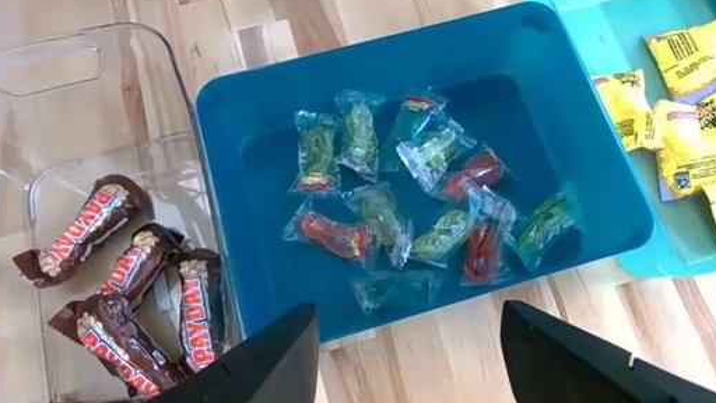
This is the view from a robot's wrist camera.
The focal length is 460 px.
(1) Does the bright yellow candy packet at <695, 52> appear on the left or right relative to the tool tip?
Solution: right
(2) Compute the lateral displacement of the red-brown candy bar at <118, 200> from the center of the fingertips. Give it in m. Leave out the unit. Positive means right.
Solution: -0.192
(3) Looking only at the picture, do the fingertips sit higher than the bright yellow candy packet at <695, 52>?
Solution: No.
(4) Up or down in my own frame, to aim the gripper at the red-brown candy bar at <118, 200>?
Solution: down
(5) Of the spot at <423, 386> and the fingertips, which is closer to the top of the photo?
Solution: The fingertips.
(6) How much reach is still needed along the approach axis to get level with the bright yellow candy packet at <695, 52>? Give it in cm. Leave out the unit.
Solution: 29.0
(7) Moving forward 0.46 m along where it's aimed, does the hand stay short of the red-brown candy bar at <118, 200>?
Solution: No.
